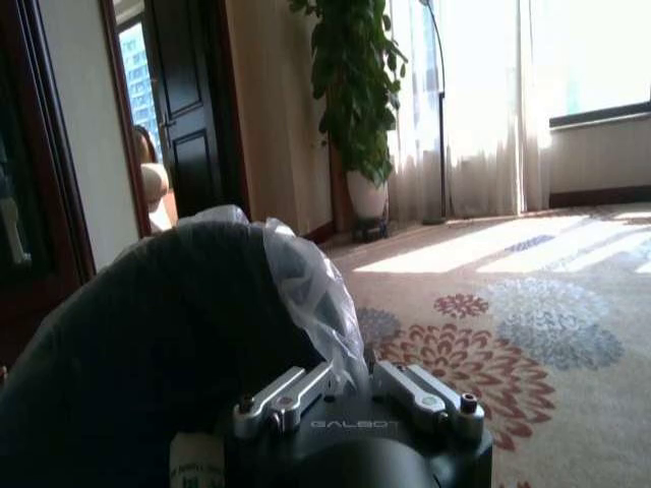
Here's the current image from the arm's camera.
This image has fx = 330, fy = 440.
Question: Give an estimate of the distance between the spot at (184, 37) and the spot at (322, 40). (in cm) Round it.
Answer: 109

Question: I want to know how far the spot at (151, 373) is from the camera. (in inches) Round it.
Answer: 7

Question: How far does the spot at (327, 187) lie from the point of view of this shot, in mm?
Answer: 2991

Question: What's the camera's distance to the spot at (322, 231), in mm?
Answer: 2886

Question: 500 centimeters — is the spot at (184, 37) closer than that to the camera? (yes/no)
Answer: yes

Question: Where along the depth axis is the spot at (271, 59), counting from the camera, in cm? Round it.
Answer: 242

